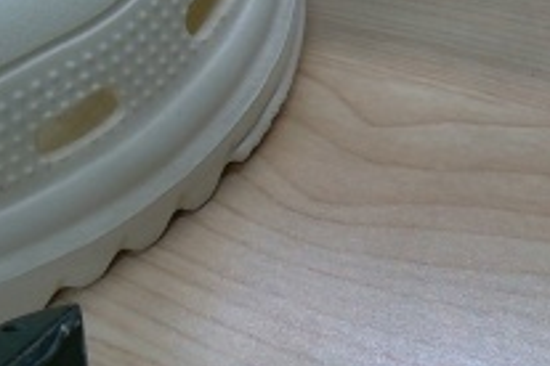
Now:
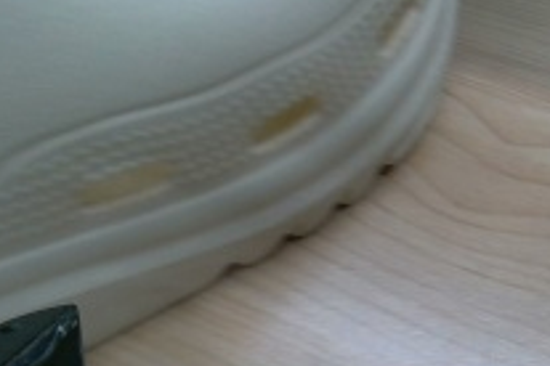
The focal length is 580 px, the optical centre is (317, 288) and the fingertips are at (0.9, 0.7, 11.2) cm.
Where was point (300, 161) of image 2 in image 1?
[110, 167]
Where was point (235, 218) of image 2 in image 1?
[42, 238]
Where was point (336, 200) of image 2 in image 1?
[172, 206]
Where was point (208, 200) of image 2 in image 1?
out of view
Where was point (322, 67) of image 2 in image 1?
[109, 57]
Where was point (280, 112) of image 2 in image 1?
[67, 112]
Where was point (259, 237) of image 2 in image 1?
[81, 255]
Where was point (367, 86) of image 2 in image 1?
[183, 74]
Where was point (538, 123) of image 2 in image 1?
[405, 100]
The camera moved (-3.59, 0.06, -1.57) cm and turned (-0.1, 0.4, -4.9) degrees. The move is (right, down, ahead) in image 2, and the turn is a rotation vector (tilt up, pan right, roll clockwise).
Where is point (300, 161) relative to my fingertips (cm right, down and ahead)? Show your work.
Match in image 1: (110, 167)
Lens distortion: small
With the camera's turn undone = (110, 167) rotated by (0.1, -0.4, 4.9) degrees = (117, 148)
Parallax in x = 117 - 300 = -183 px
Pixels from centre = 117 - 317 = -200 px
Depth = (focal length * move right - pixels from centre * move ahead) / parallax = (580 * (-3.59) - (-200) * (-1.57)) / (-183) = (-2082.2 - 314) / (-183) = -2396.2 / (-183) = 13.1 cm
Right of the camera = (x - centre x) * depth / focal length = (300 - 317) * 13.1 / 580 = -0.4 cm
Down from the camera = (y - centre y) * depth / focal length = (161 - 288) * 13.1 / 580 = -2.9 cm
From the fingertips = (right, down, depth) - fingertips = (-0.4, -2.9, 13.1) - (0.9, 0.7, 11.2) = (-1.3, -3.6, 1.9) cm
Would closing now pinch that exact spot? no
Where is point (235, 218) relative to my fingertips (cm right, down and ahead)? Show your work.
Match in image 1: (42, 238)
Lens distortion: small
With the camera's turn undone = (42, 238) rotated by (0.1, -0.4, 4.9) degrees = (42, 213)
Parallax in x = 42 - 235 = -193 px
Pixels from centre = 42 - 317 = -275 px
Depth = (focal length * move right - pixels from centre * move ahead) / parallax = (580 * (-3.59) - (-275) * (-1.57)) / (-193) = (-2082.2 - 431.75) / (-193) = -2513.95 / (-193) = 13.0 cm
Right of the camera = (x - centre x) * depth / focal length = (235 - 317) * 13.0 / 580 = -1.8 cm
Down from the camera = (y - centre y) * depth / focal length = (218 - 288) * 13.0 / 580 = -1.6 cm
From the fingertips = (right, down, depth) - fingertips = (-1.8, -1.6, 13.0) - (0.9, 0.7, 11.2) = (-2.7, -2.3, 1.8) cm
Would closing now pinch that exact spot? no
